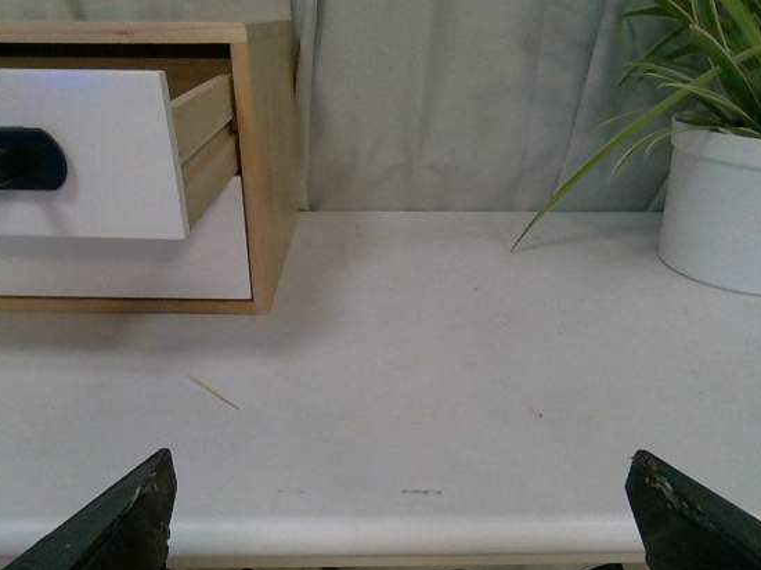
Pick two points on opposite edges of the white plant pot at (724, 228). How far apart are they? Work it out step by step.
Real size ≈ 13.0 cm
Opposite edges: (721, 287), (739, 137)
Size in pixels = √((739 − 721)² + (287 − 137)²) = 151 px
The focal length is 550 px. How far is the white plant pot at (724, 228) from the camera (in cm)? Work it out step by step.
Depth = focal length × real size ÷ size in pixels = 550 × 13.0 ÷ 151 = 47.4 cm
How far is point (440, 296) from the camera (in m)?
0.482
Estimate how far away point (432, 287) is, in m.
0.498
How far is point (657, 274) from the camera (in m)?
0.518
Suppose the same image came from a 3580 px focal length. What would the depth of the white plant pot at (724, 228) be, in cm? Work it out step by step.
Depth = focal length × real size ÷ size in pixels = 3580 × 13.0 ÷ 151 = 308.2 cm
